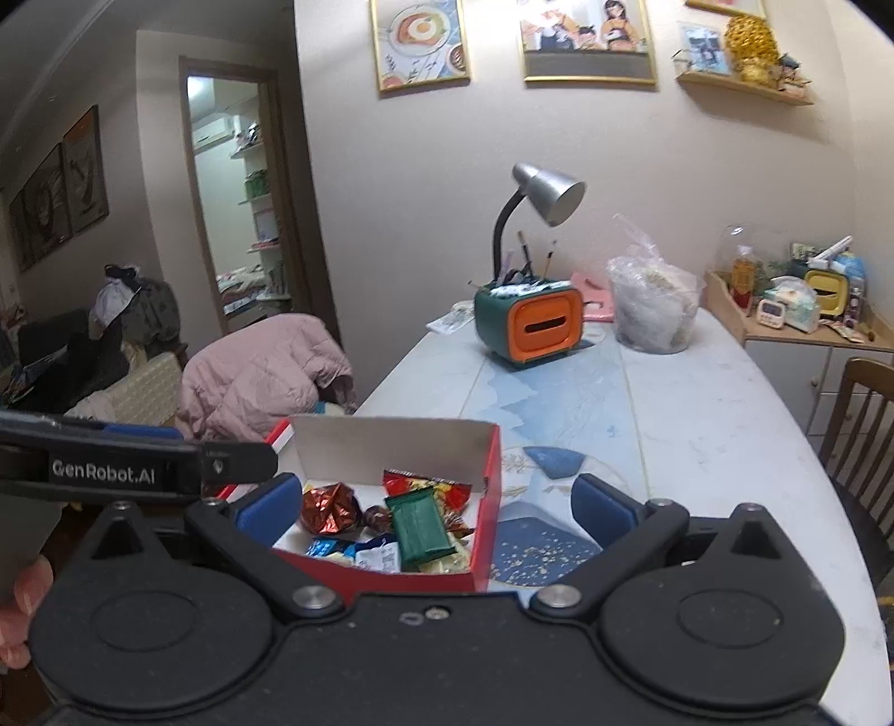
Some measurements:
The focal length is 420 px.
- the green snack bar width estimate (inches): 2
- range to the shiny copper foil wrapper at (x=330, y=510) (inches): 17
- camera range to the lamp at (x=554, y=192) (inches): 33
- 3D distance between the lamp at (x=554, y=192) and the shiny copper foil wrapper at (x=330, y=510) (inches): 31
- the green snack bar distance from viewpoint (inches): 14
